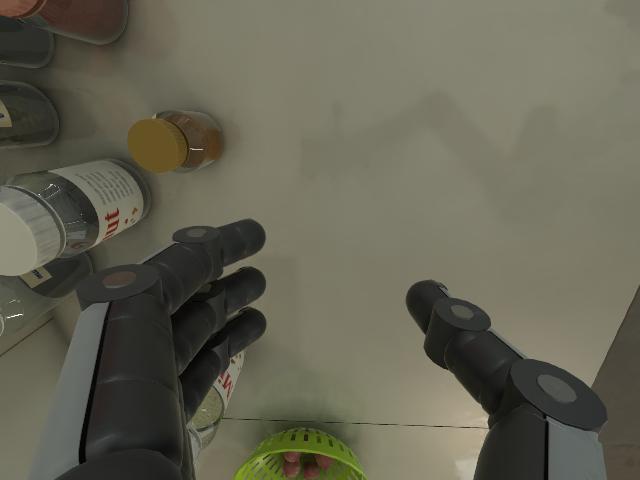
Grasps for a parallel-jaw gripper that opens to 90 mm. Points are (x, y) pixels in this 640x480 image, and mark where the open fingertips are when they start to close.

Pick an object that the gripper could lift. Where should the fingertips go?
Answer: [[161, 104], [186, 178]]

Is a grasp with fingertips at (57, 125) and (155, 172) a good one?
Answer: No

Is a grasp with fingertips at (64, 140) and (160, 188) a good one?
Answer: No

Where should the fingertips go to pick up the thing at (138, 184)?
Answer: [[73, 146], [138, 232]]

